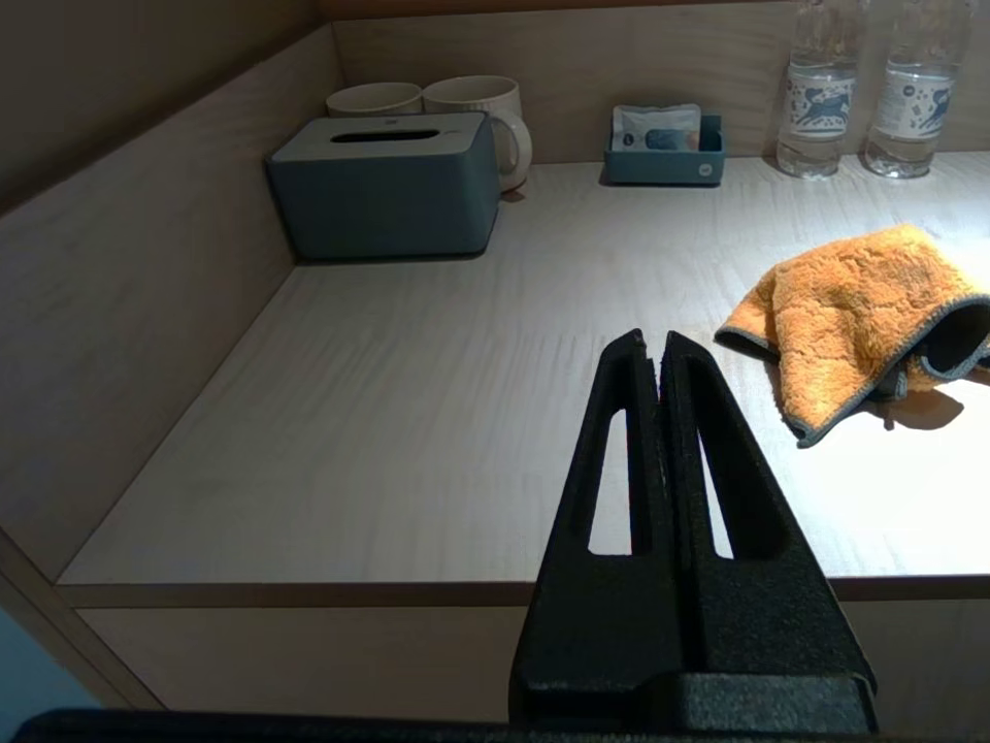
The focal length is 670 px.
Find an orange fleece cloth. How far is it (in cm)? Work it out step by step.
Position in the image: (873, 318)
Opposite edges: (830, 242), (890, 398)
Span in pixels = √((890 - 830)² + (398 - 242)²) = 167 px
Real span ≈ 10.1 cm
Distance from the camera = focal length × real span / span in pixels = 670 × 10.1 / 167 = 40.5 cm
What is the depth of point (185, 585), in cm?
32.3
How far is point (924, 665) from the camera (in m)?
0.352
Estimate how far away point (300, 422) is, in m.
0.410
